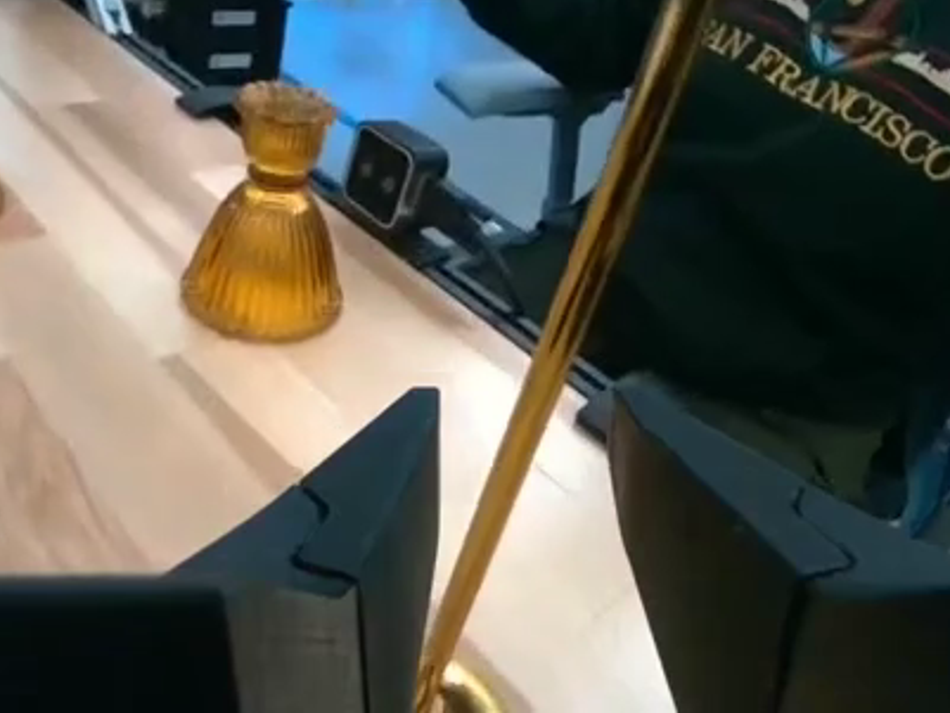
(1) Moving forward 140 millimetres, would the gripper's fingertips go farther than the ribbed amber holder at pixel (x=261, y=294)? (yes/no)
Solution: no
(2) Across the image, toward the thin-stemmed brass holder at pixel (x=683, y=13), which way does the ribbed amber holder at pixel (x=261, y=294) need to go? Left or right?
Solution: right
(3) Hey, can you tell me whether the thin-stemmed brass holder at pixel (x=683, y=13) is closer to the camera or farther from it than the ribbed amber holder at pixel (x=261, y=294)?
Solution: closer
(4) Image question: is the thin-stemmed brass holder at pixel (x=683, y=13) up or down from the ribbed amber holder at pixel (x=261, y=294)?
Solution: up
